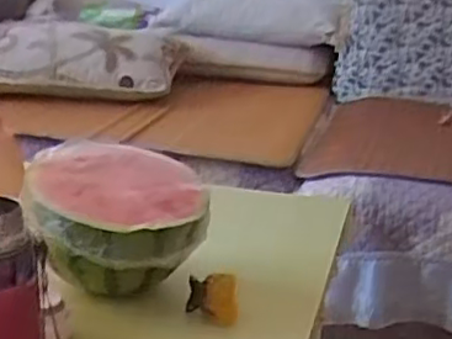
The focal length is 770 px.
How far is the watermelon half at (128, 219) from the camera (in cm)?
84.7
